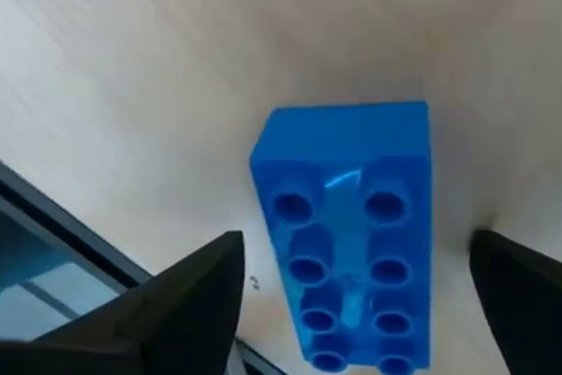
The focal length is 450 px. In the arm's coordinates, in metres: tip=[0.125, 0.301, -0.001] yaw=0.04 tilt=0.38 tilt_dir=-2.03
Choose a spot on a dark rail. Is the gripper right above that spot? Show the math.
Dark rail: at (64, 232)
Spot straight below the gripper: (359, 247)
Error right in the image: about -0.070 m
Error up in the image: about 0.004 m
Image right, in the arm's axes = (cos(yaw), sin(yaw)) = (cos(0.04), sin(0.04)) = (0.999, 0.040)
Image up, in the arm's axes = (-sin(yaw), cos(yaw)) = (-0.040, 0.999)
Move = error right * image right + error up * image up = -0.070 * (0.999, 0.040) + 0.004 * (-0.040, 0.999) = (-0.070, 0.001) m
Target = tip + move = (0.125, 0.301) + (-0.070, 0.001) = (0.055, 0.302) m
Length of the move = sqrt((-0.070)^2 + 0.001^2) = 0.070 m
Lined up (within 0.02 m)? 0.070 >= 0.02, so no
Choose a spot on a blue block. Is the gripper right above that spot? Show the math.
Blue block: at (349, 239)
Spot straight below the gripper: (359, 247)
Error right in the image: about -0.001 m
Error up in the image: about 0.023 m
Image right, in the arm's axes = (cos(yaw), sin(yaw)) = (cos(0.04), sin(0.04)) = (0.999, 0.040)
Image up, in the arm's axes = (-sin(yaw), cos(yaw)) = (-0.040, 0.999)
Move = error right * image right + error up * image up = -0.001 * (0.999, 0.040) + 0.023 * (-0.040, 0.999) = (-0.002, 0.023) m
Target = tip + move = (0.125, 0.301) + (-0.002, 0.023) = (0.123, 0.324) m
Length of the move = sqrt((-0.002)^2 + 0.023^2) = 0.023 m
Lined up (within 0.02 m)? 0.023 >= 0.02, so no
